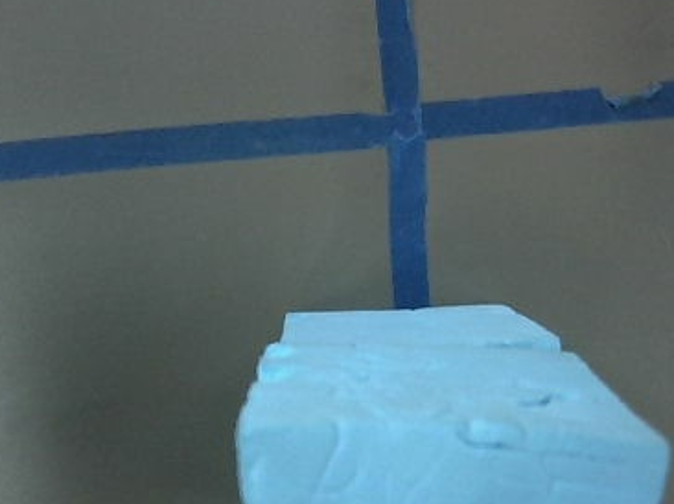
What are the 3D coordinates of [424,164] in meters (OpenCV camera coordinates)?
(0.024, -0.024, 0.232)

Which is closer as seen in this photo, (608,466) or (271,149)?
(608,466)

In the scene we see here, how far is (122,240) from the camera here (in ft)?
0.761

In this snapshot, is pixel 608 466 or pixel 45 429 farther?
pixel 45 429

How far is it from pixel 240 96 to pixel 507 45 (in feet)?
0.238

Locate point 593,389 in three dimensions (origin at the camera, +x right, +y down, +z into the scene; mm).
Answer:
(43, 23, 141)

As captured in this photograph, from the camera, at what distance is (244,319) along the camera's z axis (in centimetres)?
23.5

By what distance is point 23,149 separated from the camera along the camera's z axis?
230 mm

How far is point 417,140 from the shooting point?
0.232m

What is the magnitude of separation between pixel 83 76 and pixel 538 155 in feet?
0.404

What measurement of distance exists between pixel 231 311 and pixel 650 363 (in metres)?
0.119

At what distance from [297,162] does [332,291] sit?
1.43 inches

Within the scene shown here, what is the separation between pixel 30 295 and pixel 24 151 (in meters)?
0.038

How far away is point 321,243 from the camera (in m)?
0.233

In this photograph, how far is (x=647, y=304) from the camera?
23.7cm

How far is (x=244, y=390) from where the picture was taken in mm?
236

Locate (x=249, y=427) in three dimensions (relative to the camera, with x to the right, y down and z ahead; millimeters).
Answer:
(-12, 25, 120)

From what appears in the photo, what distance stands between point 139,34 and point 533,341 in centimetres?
13.0

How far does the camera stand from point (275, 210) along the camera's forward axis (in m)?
0.232

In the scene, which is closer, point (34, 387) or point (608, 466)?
point (608, 466)

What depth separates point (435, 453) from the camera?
0.118 meters
